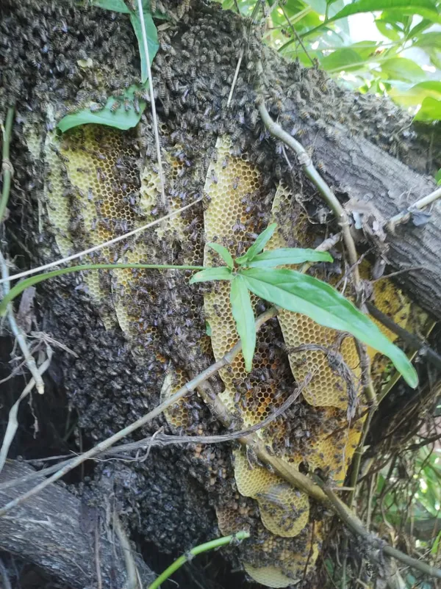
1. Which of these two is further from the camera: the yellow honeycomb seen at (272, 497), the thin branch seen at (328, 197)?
The yellow honeycomb
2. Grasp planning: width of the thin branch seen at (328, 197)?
0.010 meters
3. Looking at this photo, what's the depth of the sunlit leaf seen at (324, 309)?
0.364 meters
